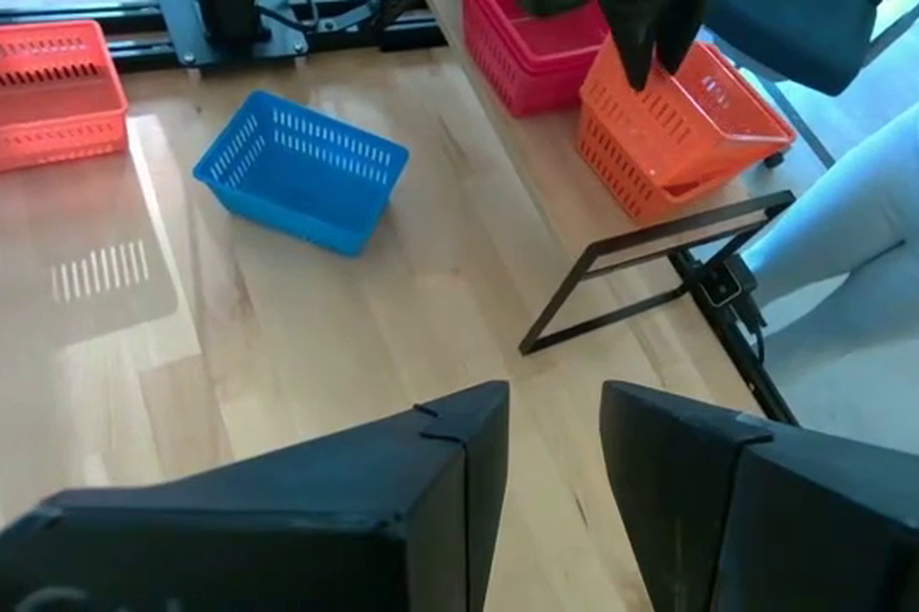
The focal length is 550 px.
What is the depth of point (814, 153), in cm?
189.7
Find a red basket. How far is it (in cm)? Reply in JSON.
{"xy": [533, 68], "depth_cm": 40.0}
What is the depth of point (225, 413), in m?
0.440
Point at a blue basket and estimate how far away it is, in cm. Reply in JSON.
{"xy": [300, 170], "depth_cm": 55.6}
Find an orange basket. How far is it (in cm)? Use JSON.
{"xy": [647, 201], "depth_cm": 39.6}
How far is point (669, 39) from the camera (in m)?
0.329
